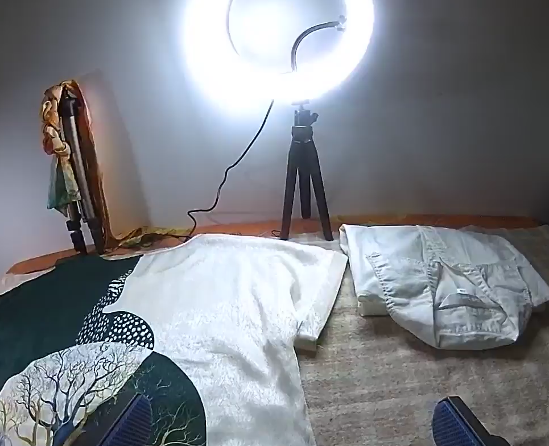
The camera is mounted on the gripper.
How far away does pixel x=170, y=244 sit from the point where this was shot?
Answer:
roughly 23.2 in
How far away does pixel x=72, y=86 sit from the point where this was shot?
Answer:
roughly 19.9 in
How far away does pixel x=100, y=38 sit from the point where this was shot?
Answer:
roughly 20.1 in
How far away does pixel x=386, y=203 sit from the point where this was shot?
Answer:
roughly 24.7 in
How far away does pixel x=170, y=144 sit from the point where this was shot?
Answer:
roughly 23.2 in
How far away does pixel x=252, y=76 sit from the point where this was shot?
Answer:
roughly 20.0 in
